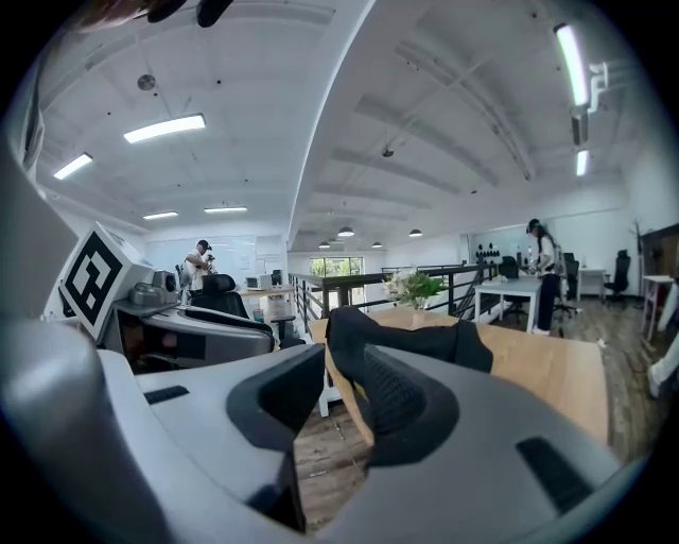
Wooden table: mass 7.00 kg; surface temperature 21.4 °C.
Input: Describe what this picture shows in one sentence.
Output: A fisheye view past a gripper's grey jaws shows a black cloth-like item and a flower arrangement at a wooden table, in a bright white office with people standing at desks in the background.
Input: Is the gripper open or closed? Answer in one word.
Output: Open
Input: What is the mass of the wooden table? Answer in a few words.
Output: 7.00 kg
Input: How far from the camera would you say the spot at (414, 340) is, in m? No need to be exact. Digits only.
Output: 0.3
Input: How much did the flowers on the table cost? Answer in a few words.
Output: Can't tell from the photo
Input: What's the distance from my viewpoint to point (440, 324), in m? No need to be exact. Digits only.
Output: 0.7
